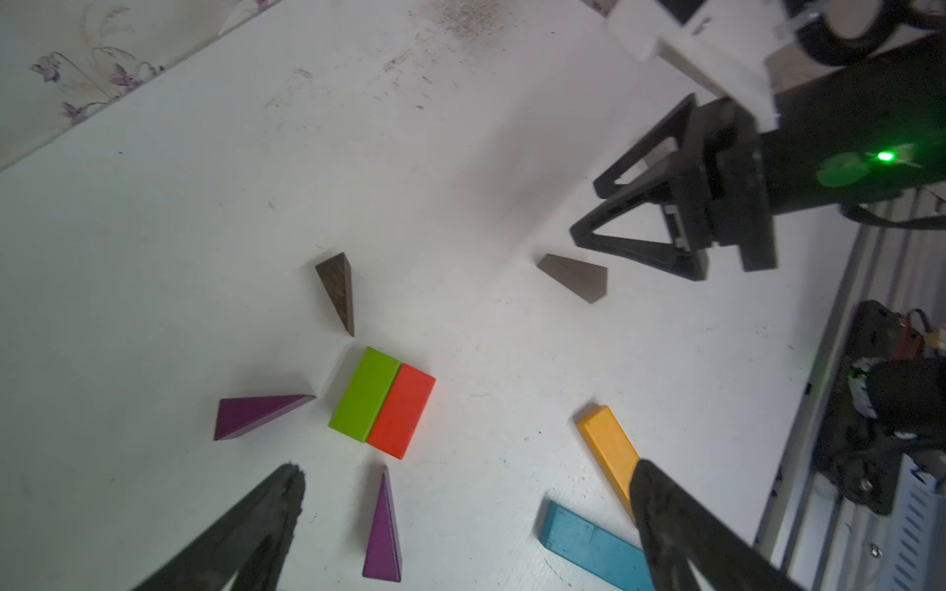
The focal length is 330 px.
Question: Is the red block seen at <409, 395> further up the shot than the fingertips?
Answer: Yes.

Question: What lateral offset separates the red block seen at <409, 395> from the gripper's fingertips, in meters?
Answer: Roughly 0.044 m to the left for the red block seen at <409, 395>.

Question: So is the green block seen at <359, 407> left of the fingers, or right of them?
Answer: From what I can see, left.

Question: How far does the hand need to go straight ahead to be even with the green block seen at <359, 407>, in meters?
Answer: 0.121 m in the pointing direction.

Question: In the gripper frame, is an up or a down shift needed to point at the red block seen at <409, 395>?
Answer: In the tool frame, pointing straight at the red block seen at <409, 395> requires the gripper to move down.

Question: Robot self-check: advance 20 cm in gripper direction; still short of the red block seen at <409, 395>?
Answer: No.

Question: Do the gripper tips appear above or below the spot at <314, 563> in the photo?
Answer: In the photo, the gripper tips are above the spot at <314, 563>.

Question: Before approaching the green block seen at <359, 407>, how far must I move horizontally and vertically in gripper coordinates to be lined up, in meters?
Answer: The in-plane displacement from the gripper axis to the green block seen at <359, 407> amounts to 0.080 m to the left and 0.095 m down.

